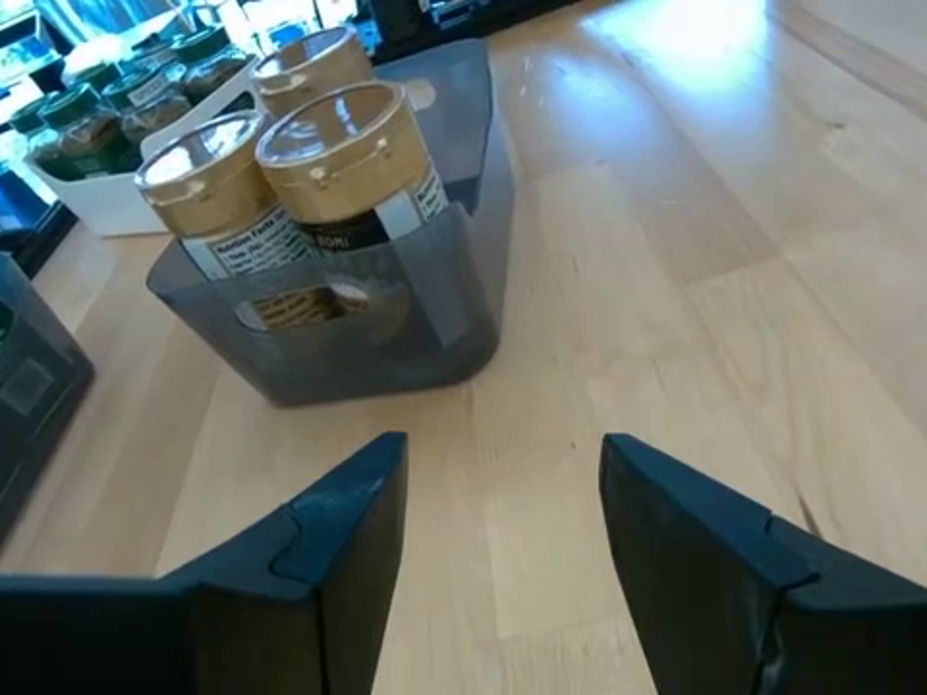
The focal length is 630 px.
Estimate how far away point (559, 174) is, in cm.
36.4
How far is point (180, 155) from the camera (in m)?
0.253
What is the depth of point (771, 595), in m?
0.059
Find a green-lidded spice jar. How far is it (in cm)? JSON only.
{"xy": [99, 147], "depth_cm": 46.9}
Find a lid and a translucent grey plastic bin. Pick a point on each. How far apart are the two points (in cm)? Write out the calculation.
Lid: pixel (78, 103), depth ≈ 46.0 cm
Translucent grey plastic bin: pixel (331, 360), depth ≈ 26.6 cm
Gap in the image plane ≈ 29.4 cm
Depth gap = 46.0 − 26.6 = 19.4 cm
Total distance = √(gap in the image plane² + depth gap²) = √(29.4² + 19.4²) = 35.2 cm
